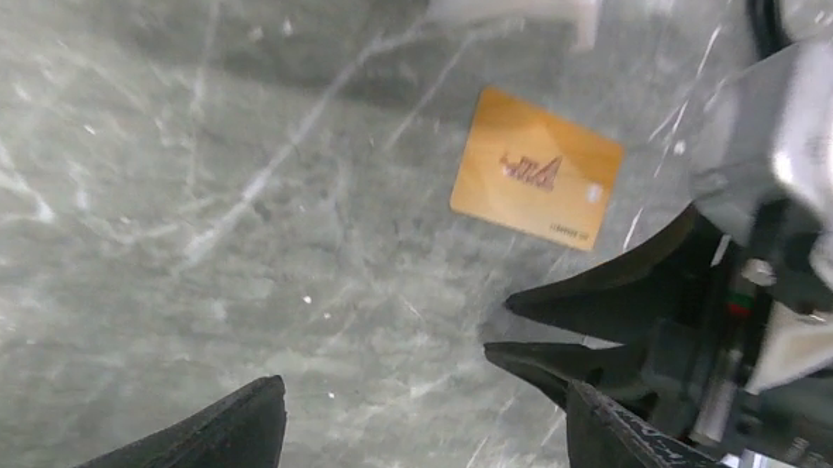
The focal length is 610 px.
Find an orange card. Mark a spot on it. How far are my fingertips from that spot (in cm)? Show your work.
Where the fingertips would meet: pixel (422, 391), depth ≈ 14.9 cm
Orange card: pixel (539, 168), depth ≈ 28.1 cm
Forward = object depth − fingertip depth = 28.1 − 14.9 = 13.2 cm
Right of the fingertips ≈ 4.8 cm
Down from the fingertips ≈ -8.7 cm
Total distance = √(forward² + right² + down²) = √(13.2² + 4.8² + (-8.7)²) = 16.5 cm
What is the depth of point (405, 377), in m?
0.278
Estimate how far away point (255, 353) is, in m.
0.244
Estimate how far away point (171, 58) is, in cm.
20.3
